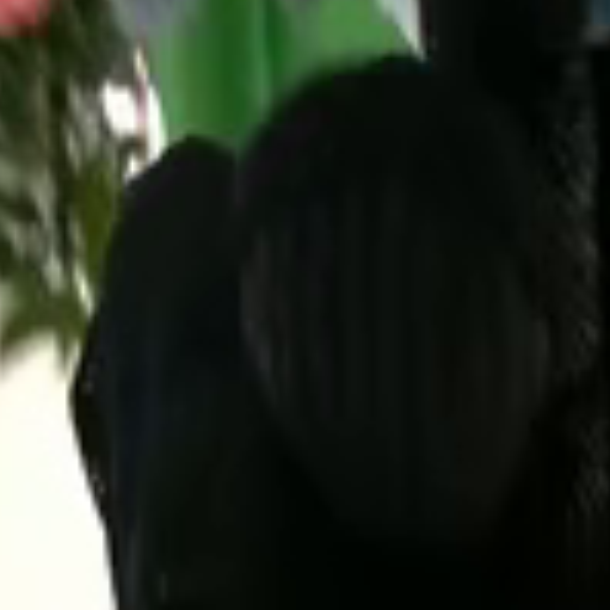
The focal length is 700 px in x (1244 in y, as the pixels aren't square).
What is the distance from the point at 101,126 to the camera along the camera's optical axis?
2.84 meters

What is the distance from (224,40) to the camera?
4.565ft

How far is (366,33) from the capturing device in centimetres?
132.0

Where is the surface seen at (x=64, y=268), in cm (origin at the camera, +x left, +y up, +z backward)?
(89.4, 8.9, -287.5)

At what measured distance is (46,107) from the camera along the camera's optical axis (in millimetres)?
2719

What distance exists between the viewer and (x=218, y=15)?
138.7 centimetres

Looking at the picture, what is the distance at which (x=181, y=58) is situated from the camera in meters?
1.41

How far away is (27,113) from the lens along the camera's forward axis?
269.2 centimetres

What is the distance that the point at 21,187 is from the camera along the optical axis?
2.75 metres

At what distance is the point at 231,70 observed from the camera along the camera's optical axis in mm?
1398
